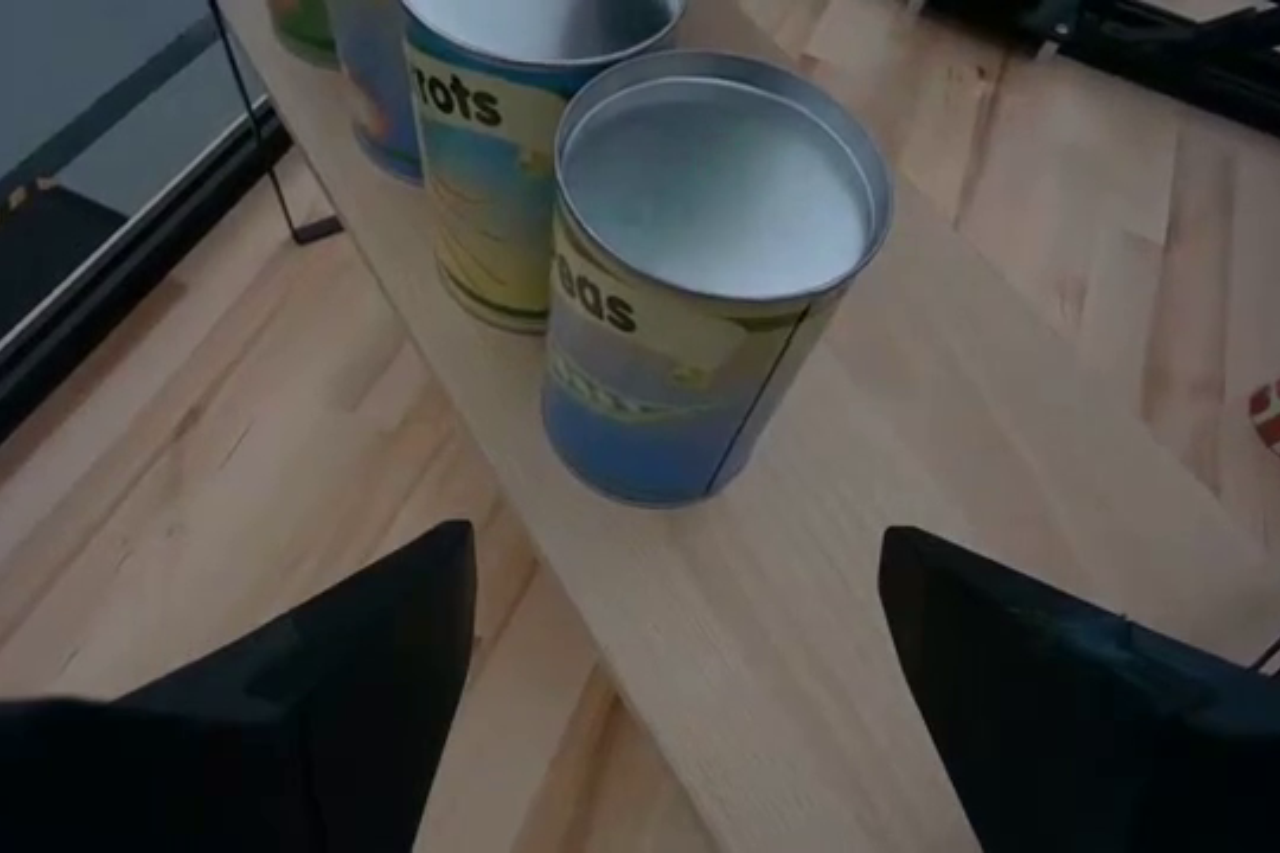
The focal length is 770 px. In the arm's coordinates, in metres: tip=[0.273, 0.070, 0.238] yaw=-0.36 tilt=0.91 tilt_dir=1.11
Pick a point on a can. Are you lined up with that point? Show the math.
Can: pixel (503, 58)
Where the gripper would land if it went straight down: (584, 787)
Offset right in the image ≈ -0.037 m
Offset up in the image ≈ 0.109 m
Image right, in the arm's axes = (cos(yaw), sin(yaw)) = (cos(-0.36), sin(-0.36)) = (0.936, -0.352)
Image up, in the arm's axes = (-sin(yaw), cos(yaw)) = (0.352, 0.936)
Move = offset right × image right + offset up × image up = -0.037 × (0.936, -0.352) + 0.109 × (0.352, 0.936) = (0.004, 0.115) m
New position = tip + move = (0.273, 0.070) + (0.004, 0.115) = (0.277, 0.185) m
Distance to move = √(0.004² + 0.115²) = 0.115 m
Lined up (within 0.02 m)? 0.115 ≥ 0.02, so no
